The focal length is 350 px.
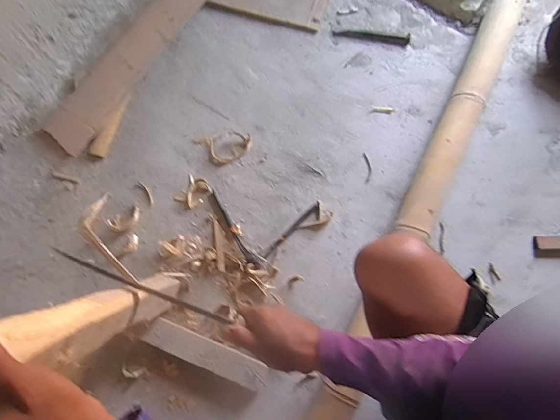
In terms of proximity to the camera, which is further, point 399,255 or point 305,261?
point 305,261

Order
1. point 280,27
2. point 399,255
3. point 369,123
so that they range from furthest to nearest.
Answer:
1. point 280,27
2. point 369,123
3. point 399,255

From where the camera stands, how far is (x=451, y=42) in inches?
36.69

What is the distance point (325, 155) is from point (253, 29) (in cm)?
41.3

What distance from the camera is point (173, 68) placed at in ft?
3.049

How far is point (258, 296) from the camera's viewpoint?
2.518ft

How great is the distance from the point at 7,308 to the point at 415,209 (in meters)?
0.925

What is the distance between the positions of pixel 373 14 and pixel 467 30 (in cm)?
25.0

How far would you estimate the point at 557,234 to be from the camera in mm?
770

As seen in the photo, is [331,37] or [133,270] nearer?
[133,270]

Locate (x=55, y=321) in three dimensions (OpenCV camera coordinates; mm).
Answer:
(-195, 97, 297)

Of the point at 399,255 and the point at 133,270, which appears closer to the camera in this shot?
the point at 399,255

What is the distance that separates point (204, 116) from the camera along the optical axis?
90.4 cm

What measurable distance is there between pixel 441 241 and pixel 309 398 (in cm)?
45.1

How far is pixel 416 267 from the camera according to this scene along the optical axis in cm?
43.6

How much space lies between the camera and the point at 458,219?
79.6 centimetres

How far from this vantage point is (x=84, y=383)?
0.705m

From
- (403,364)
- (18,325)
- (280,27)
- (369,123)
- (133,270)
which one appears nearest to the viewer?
(18,325)

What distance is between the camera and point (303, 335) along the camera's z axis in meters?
0.410

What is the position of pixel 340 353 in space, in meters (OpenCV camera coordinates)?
(0.068, 0.162, 0.383)

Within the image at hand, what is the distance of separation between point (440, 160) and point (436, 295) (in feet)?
1.552

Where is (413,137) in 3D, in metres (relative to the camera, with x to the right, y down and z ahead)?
(0.324, -0.174, 0.870)

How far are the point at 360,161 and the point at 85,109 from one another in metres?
0.694
